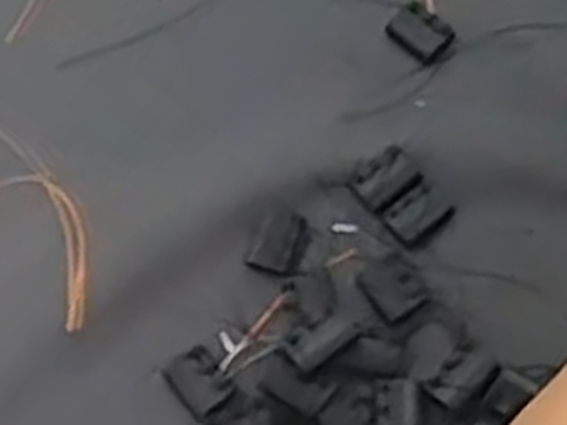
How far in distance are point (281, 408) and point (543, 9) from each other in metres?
0.16

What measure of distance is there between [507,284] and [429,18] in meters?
0.10

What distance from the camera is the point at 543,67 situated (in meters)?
0.41

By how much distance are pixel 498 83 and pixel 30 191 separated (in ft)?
0.51

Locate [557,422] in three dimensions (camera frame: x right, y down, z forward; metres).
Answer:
(0.050, 0.039, 0.231)

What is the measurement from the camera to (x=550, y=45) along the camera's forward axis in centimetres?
41.4

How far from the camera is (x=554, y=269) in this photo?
1.240 ft

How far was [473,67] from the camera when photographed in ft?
1.35

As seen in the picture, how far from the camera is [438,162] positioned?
15.59 inches

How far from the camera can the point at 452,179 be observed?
393 mm

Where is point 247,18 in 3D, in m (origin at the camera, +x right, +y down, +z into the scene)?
(-0.013, -0.068, 0.447)

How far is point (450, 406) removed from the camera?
1.191 feet

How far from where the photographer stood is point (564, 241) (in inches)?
15.08

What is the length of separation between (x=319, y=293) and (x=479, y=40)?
0.10 meters

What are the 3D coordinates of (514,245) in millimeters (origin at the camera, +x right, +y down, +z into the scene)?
(71, 10, 384)

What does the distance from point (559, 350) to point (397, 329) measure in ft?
0.16

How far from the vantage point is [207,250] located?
0.40m

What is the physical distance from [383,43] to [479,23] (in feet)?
0.11
